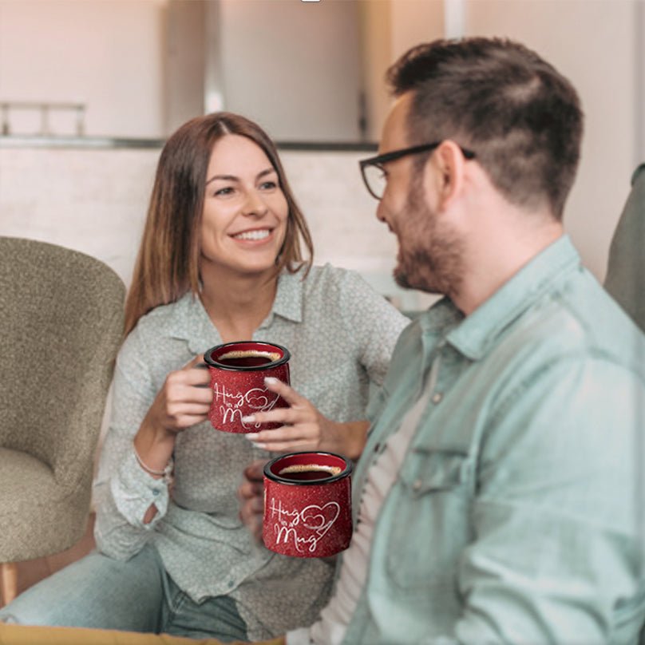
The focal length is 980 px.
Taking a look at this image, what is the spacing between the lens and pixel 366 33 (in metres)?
3.19

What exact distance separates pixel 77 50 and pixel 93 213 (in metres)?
0.62

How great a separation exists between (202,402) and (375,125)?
208 cm

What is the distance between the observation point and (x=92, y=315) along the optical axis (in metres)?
1.87

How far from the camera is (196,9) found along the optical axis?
3.13 metres

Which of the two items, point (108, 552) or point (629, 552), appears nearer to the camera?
point (629, 552)

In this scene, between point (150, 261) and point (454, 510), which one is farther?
point (150, 261)

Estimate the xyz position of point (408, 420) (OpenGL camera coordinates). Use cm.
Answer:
(9, -10, -105)

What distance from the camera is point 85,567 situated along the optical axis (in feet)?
4.73

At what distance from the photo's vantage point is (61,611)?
1331mm

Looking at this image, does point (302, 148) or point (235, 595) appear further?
point (302, 148)

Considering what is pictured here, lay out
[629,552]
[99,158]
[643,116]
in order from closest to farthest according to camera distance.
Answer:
[629,552], [643,116], [99,158]

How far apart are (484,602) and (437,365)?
30 cm

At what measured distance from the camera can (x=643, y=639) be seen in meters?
0.95

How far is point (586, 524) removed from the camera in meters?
0.76

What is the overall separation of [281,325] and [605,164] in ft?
1.91

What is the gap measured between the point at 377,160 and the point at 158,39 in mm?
2397

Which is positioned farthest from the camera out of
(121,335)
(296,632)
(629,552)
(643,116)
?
(121,335)

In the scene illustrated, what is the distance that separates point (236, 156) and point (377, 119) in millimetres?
1698

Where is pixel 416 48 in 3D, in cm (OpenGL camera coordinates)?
(10, 29, -103)

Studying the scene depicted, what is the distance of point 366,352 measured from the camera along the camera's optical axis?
1536 millimetres

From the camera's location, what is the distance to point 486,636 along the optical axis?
0.78 m

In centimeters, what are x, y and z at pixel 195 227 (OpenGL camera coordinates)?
(-20, 15, -154)
